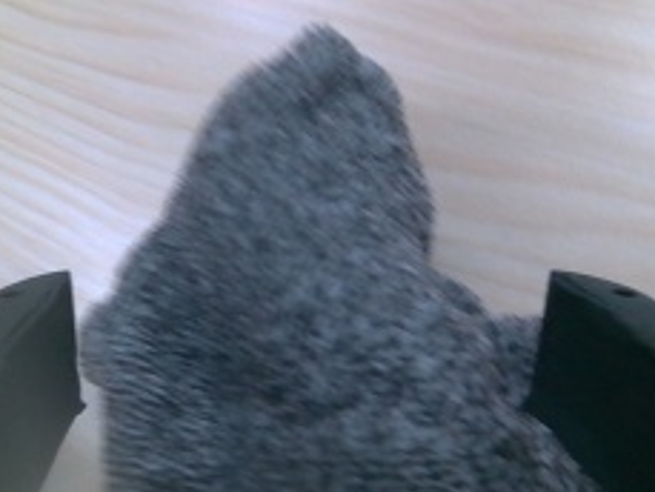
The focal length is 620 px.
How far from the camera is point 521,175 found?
174 mm

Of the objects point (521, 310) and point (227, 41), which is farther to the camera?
point (227, 41)

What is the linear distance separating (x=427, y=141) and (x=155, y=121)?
0.082 metres

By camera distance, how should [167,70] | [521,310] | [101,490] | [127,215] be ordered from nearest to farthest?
[101,490], [521,310], [127,215], [167,70]

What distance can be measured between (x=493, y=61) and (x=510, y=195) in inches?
1.89

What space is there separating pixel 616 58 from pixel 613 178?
4.2 centimetres

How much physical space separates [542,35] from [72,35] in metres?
0.155

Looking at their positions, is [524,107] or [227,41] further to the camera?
[227,41]

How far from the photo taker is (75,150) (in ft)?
0.614

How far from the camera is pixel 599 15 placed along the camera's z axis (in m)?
0.201

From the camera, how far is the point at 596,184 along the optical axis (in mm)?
171

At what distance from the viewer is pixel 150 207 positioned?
0.174 metres

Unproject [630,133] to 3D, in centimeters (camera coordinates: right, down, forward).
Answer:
(8.0, -3.0, 17.9)

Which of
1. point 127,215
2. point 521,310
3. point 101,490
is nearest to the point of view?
point 101,490

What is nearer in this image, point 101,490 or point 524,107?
point 101,490

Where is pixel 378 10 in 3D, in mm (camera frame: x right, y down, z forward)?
(16, -77, 209)

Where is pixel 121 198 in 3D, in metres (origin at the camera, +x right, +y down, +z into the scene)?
(-0.060, -0.014, 0.177)

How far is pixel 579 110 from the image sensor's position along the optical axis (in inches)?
7.22

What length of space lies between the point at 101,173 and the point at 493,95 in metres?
0.117

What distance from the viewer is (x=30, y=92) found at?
200 mm

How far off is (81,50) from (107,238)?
8.0 centimetres

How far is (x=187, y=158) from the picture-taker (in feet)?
0.596

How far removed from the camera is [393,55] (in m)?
0.198
